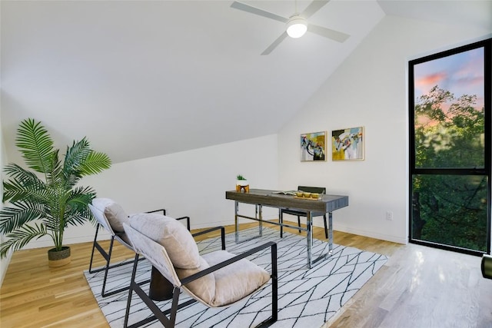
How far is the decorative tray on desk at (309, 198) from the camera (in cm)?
270.1
